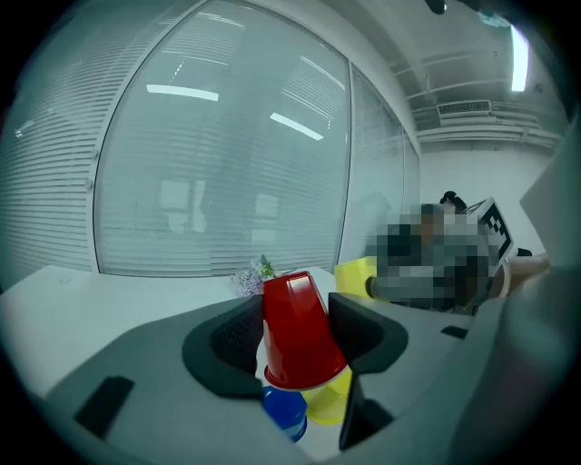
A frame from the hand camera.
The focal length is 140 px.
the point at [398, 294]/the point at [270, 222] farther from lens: point at [270, 222]
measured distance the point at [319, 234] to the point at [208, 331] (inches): 26
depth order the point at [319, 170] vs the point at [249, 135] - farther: point at [319, 170]
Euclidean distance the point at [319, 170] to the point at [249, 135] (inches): 13
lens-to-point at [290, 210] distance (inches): 22
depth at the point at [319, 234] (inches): 26
